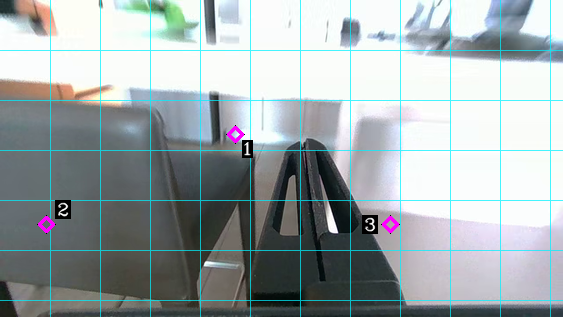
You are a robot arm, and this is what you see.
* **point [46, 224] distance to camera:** 12.7 inches
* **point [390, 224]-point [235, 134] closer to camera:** point [390, 224]
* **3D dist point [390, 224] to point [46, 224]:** 24.1 inches
